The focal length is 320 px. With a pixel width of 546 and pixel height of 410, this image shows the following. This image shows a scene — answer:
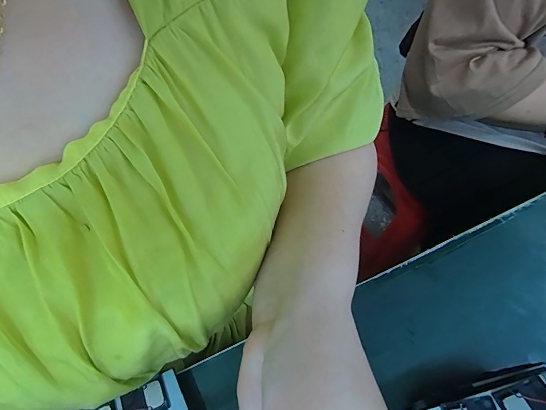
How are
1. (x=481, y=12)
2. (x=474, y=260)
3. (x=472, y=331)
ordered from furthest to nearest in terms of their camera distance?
(x=481, y=12), (x=474, y=260), (x=472, y=331)

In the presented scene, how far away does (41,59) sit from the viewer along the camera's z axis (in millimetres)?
120

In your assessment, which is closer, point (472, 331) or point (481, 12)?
point (472, 331)

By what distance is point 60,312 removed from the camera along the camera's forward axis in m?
0.130

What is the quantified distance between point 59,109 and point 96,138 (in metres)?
0.021

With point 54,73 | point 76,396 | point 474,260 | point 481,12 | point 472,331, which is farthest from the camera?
point 481,12

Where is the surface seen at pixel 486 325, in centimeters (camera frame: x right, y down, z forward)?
(17.9, 10.2, 27.9)

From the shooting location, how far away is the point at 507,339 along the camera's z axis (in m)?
0.272

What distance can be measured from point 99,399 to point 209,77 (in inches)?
6.41

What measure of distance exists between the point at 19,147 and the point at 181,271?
0.278ft

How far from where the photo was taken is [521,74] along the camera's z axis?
0.398 meters

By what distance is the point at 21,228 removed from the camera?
12.3 cm

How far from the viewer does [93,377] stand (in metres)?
0.143

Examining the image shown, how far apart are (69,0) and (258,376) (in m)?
0.168

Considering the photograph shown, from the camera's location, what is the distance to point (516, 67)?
0.396 m

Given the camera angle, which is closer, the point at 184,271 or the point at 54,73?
the point at 54,73

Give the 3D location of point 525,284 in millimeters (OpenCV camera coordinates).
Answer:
(222, 71, 297)

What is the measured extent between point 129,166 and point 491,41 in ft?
1.403

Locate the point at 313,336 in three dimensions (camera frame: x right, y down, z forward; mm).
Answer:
(16, 54, 130)

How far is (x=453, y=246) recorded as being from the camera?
12.40 inches

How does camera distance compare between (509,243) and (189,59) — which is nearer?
(189,59)

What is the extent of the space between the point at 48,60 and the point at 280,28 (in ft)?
0.320

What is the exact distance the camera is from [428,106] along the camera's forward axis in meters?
0.466
